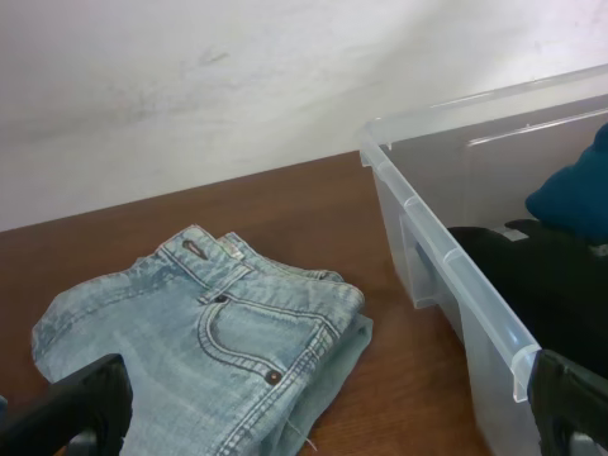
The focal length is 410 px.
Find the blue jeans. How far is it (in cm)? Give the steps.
Location: (237, 331)
Edge pixels: (33, 342), (369, 339)
Apparent size = √((369 − 33)² + (342 − 339)²) = 336 px
Physical size ≈ 25.5 cm
Distance from the camera = focal length × physical size ÷ apparent size = 410 × 25.5 ÷ 336 = 31.1 cm
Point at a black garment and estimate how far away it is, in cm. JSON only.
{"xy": [564, 285], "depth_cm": 24.3}
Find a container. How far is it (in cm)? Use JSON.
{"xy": [460, 156], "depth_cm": 36.1}
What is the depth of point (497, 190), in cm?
38.4
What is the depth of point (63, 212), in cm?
61.7
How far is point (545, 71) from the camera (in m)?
0.622
